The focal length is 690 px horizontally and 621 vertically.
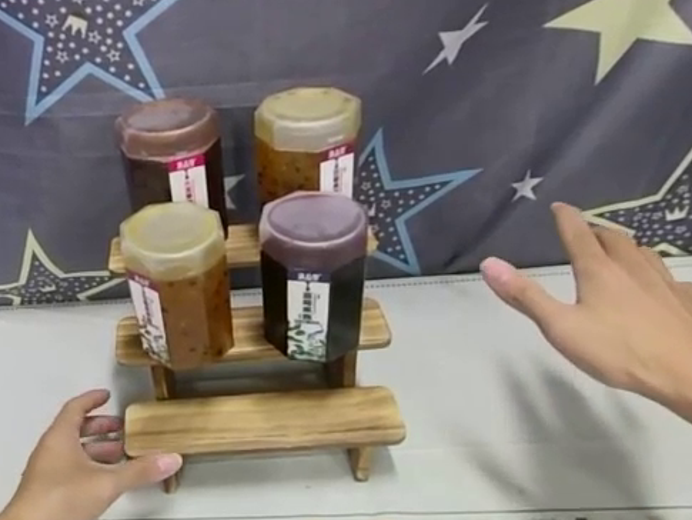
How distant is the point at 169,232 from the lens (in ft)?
1.36

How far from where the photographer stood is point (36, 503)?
374 mm

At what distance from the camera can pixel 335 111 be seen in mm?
457

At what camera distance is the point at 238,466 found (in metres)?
0.53

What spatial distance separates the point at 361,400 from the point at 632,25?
379mm

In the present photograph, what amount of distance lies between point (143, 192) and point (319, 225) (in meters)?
0.13

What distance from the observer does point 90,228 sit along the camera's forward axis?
1.932 feet

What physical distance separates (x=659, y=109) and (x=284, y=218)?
0.35 meters

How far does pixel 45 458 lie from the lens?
412 millimetres

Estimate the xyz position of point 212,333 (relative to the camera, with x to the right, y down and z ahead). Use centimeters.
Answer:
(-8.9, 5.6, 46.7)

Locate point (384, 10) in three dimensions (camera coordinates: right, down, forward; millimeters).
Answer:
(25, -198, 517)

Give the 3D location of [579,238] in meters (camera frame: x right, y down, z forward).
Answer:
(0.136, -0.015, 0.481)

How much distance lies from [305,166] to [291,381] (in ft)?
0.81

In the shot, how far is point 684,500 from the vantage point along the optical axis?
54.3 centimetres

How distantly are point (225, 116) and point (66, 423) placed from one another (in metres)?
0.29

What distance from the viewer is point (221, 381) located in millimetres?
603

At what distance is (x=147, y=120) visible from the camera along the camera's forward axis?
443 mm
